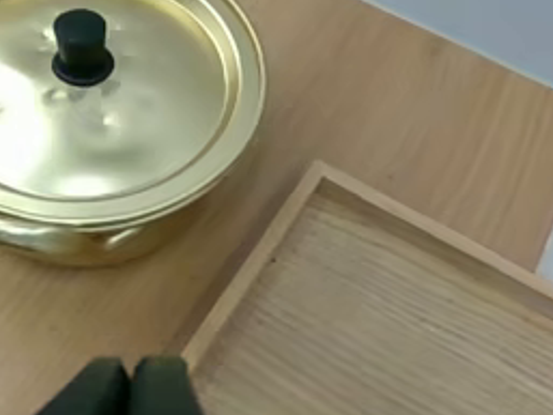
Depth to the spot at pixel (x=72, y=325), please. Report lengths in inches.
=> I'd say 15.2 in.
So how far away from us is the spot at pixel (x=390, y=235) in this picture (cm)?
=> The spot at pixel (x=390, y=235) sits about 42.7 cm away.
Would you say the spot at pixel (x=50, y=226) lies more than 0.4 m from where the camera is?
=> nope
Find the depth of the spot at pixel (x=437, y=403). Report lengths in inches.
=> I'd say 15.1 in.
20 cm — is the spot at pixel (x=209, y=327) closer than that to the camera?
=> nope
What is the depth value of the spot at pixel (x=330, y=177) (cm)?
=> The depth is 42.5 cm.
